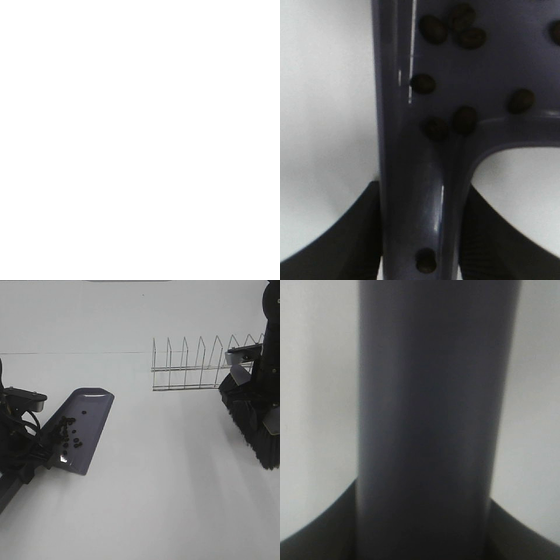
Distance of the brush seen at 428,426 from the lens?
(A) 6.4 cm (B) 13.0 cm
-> (A)
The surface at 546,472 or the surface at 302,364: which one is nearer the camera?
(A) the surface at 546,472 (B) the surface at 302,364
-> (B)
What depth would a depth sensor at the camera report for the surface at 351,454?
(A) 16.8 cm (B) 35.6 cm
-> (A)
